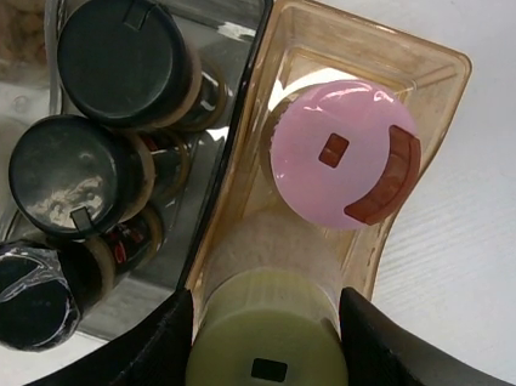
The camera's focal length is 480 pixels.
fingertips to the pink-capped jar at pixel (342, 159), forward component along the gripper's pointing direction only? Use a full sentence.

In the gripper's forward direction, the gap from the tips to the pink-capped jar at pixel (342, 159) measures 2.9 centimetres.

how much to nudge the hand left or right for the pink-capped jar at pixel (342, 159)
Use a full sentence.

The side offset from the fingertips to the pink-capped jar at pixel (342, 159) works out to 2.3 centimetres to the right.

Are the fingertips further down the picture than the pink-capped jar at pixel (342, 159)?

Yes.

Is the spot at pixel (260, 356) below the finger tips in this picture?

Yes.

